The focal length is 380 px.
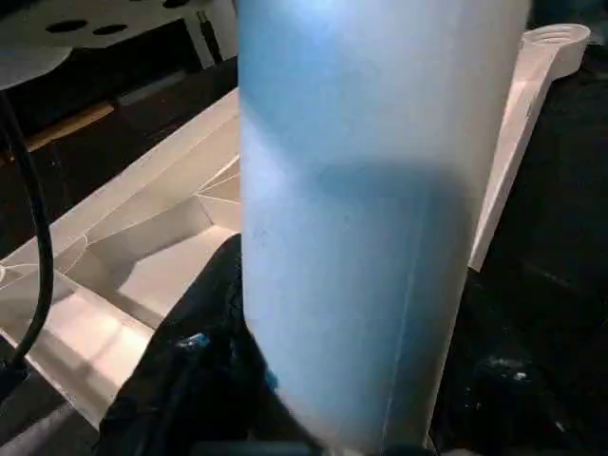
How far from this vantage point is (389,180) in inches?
2.21

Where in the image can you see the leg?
(380, 219)

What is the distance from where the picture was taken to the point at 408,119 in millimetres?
54

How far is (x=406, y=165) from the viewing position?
0.056m

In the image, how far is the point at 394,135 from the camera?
54 mm

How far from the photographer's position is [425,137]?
5.5cm

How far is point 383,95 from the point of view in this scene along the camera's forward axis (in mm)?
53

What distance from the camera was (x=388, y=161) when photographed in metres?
0.055

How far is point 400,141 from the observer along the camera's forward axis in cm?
5.5
